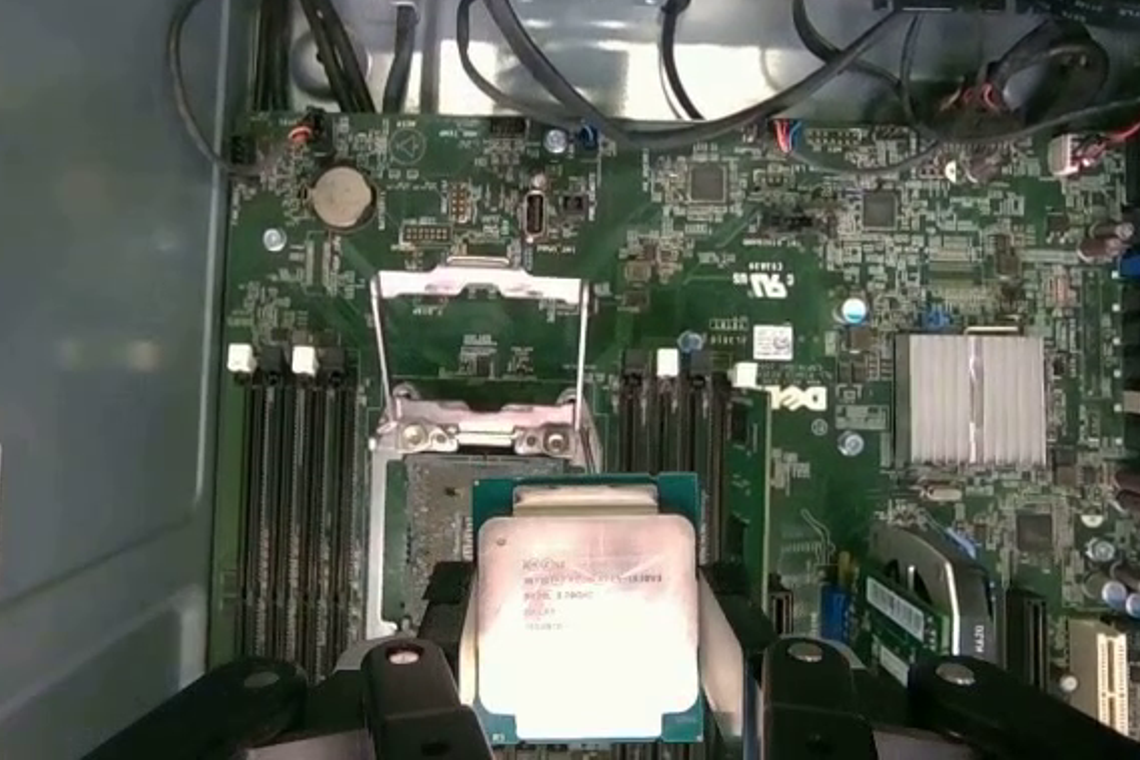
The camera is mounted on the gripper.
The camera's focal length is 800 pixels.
1. How wide does the hand have to open to take the heatsink at [970, 390]? (in m) Leave out the unit.
0.047
2. Find the depth of the motherboard at [872, 357]. (in m) Leave out the unit.
0.263
3. What is the distance between the camera and the heatsink at [970, 390]? (in m) Leave out the unit.
0.251
